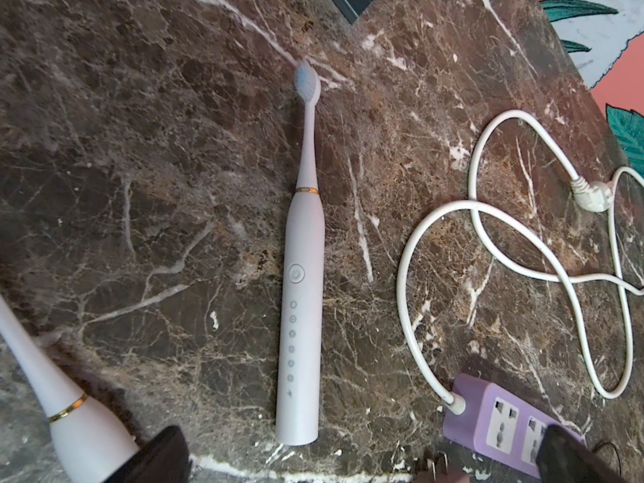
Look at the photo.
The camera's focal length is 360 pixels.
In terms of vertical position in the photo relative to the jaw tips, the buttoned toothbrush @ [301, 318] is further up.
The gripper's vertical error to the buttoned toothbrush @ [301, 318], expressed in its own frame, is 41 mm down.
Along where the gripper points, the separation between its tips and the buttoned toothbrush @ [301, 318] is 101 mm.
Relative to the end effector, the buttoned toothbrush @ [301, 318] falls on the left.
